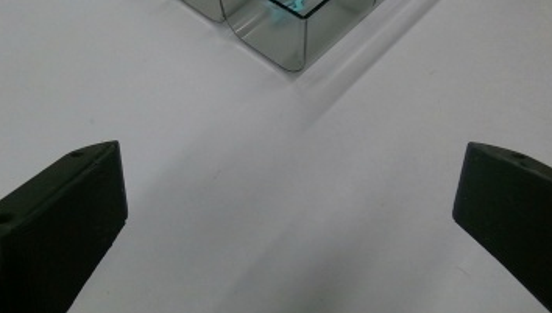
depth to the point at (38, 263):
6.0 cm
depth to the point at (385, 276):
14.0 cm
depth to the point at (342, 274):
14.2 cm
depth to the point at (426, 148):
16.4 cm
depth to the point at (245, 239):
15.0 cm
